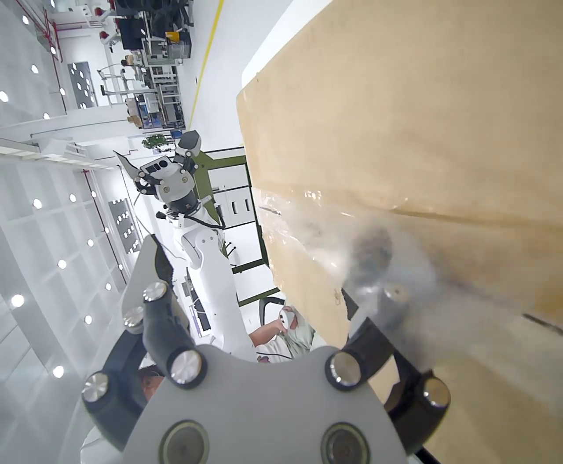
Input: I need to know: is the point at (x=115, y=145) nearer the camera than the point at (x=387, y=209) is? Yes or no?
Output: No.
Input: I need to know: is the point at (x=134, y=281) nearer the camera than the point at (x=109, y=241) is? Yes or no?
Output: Yes.
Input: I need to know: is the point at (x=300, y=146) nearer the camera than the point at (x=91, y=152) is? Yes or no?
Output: Yes.
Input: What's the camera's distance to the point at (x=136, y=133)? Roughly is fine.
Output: Roughly 520 cm from the viewpoint.
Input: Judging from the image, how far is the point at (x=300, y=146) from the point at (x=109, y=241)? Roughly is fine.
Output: It comes to 799 cm.
